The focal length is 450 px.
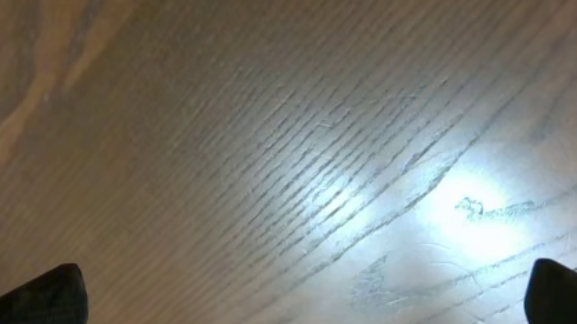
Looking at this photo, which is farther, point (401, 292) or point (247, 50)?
point (401, 292)

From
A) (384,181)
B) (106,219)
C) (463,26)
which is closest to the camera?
(463,26)

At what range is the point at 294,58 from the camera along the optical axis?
0.669 ft

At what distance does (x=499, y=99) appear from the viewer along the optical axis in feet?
0.68

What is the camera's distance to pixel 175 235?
0.25 meters

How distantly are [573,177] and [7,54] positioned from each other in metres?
0.28

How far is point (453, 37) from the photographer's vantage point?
0.20 metres

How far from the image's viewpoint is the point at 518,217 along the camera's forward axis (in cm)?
23.4

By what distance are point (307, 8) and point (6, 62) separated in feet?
0.48

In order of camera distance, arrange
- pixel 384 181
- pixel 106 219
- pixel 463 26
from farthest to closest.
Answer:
pixel 106 219, pixel 384 181, pixel 463 26

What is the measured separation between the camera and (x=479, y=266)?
0.25m

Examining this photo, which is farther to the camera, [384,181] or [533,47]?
[384,181]

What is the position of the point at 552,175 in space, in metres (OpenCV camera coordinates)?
(0.134, 0.007, 0.222)

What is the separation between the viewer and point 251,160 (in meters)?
0.23

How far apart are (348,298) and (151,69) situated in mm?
169

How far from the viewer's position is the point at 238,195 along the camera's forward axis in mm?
239

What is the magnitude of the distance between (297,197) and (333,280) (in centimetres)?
5.9

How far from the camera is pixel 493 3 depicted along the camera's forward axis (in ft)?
0.61

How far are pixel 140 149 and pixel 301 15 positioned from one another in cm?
10.6

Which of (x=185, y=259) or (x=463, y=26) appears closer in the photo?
(x=463, y=26)

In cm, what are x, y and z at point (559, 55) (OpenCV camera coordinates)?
(12.3, -4.8, 19.5)

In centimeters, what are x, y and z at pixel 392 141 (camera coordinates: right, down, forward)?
(5.2, -1.0, 22.0)

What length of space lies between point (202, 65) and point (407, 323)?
193 mm
